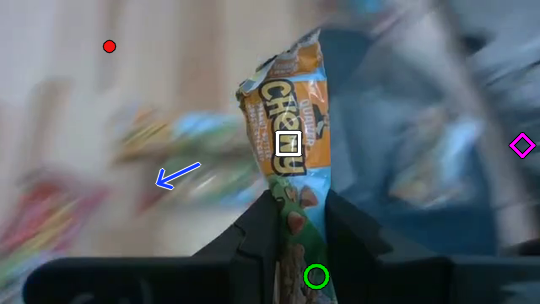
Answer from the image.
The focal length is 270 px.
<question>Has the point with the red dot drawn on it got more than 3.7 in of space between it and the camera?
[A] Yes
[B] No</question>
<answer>A</answer>
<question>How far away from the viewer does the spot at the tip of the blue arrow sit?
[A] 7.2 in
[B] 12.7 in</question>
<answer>A</answer>
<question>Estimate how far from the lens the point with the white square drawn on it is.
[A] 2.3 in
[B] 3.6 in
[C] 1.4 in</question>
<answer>B</answer>
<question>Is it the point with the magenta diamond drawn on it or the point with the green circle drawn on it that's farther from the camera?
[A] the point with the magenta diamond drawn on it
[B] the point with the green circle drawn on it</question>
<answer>A</answer>
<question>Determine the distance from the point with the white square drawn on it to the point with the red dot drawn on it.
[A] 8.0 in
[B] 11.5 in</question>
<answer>A</answer>
